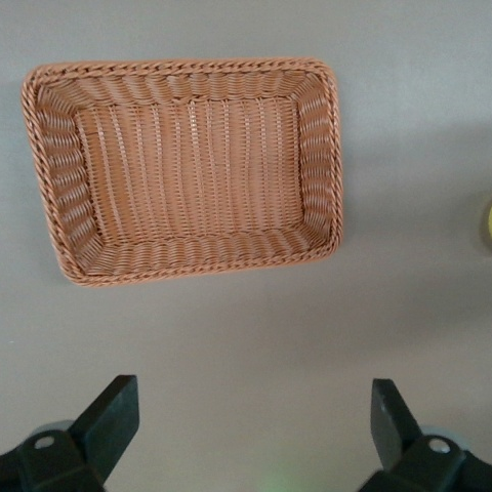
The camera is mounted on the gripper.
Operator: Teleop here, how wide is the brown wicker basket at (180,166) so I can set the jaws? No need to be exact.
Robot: It measures about 10 inches.
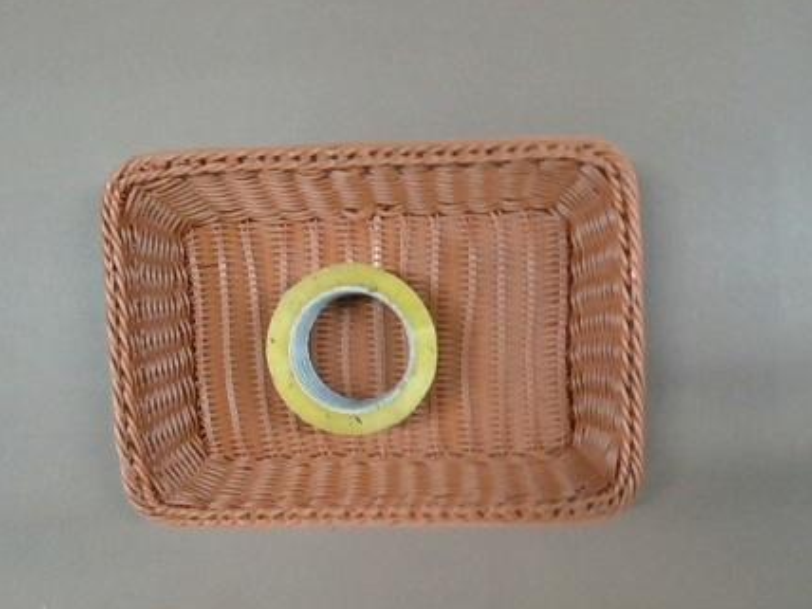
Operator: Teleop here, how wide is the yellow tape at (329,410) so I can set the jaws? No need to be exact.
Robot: It measures about 4 inches.
